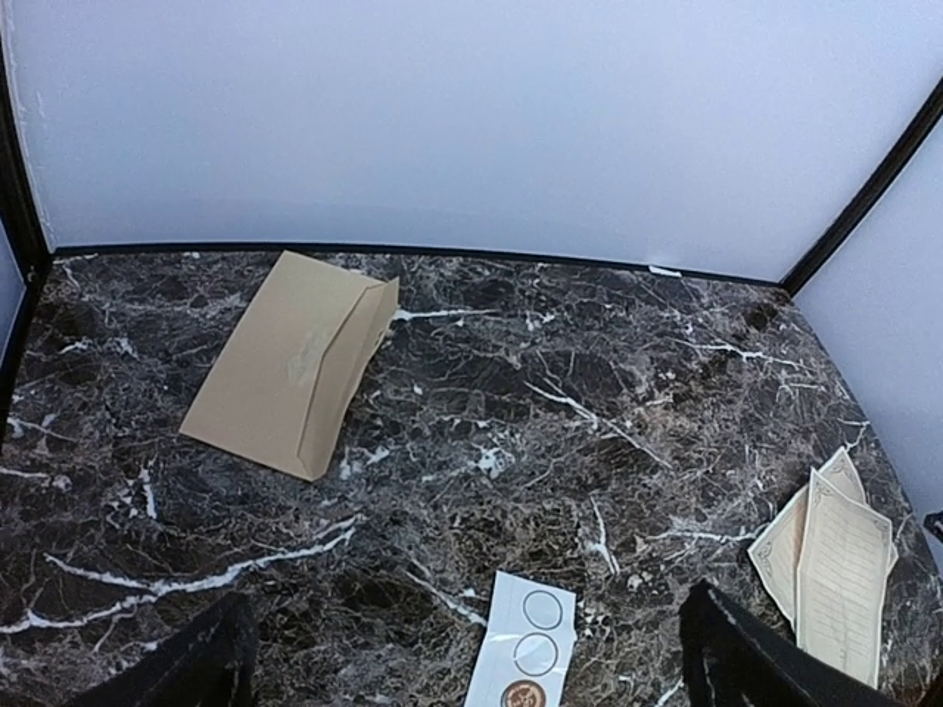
Q1. For someone standing across from the camera and looking straight back at it, is the small white sticker card at x=523, y=648 to the left or right of the tan-brown envelope?
A: left
B: right
A1. A: left

Q2. Pushing the tan-brown envelope over toward the small white sticker card at x=523, y=648: left or right, camera view?
A: left
B: right
A2. B: right

Q3. If the photo is cropped starting at the lower edge, would the tan-brown envelope be removed before the small white sticker card at x=523, y=648?
A: yes
B: no
A3. B: no

Q4. Looking from the bottom of the picture upward, is the small white sticker card at x=523, y=648 seen later than the tan-brown envelope?
A: no
B: yes
A4. A: no

